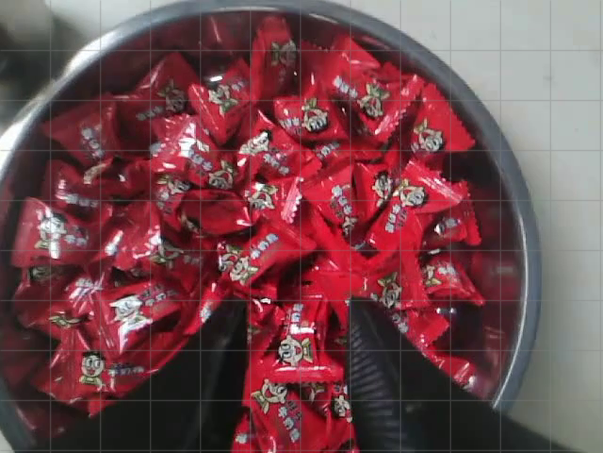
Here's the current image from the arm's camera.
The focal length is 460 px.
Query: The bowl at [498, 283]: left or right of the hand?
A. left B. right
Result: B
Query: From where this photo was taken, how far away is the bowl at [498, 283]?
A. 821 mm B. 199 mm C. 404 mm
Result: B
